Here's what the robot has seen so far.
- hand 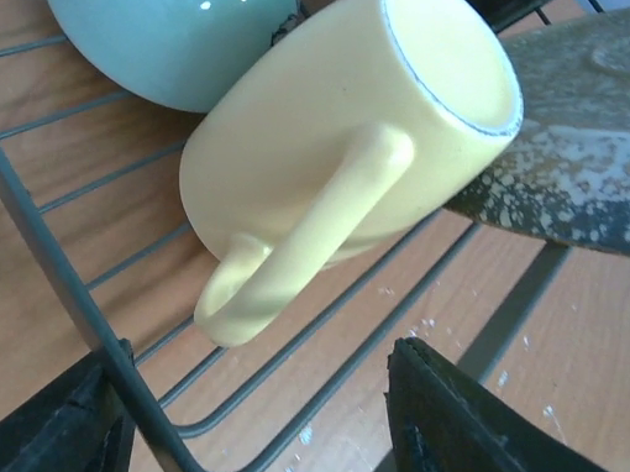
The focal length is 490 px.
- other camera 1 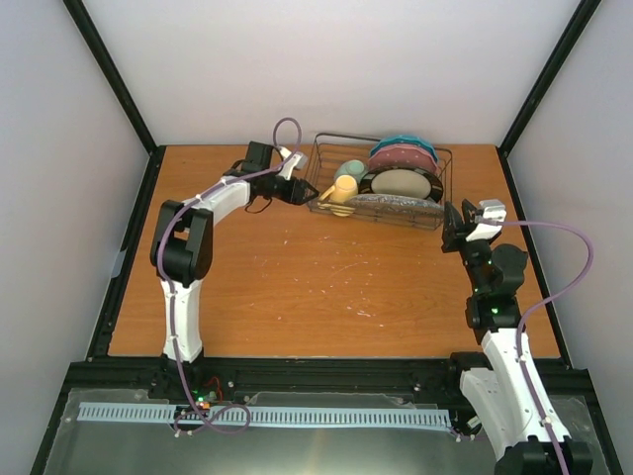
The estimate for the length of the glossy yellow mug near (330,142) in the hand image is 4 inches.
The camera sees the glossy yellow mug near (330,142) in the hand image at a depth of 5 inches.
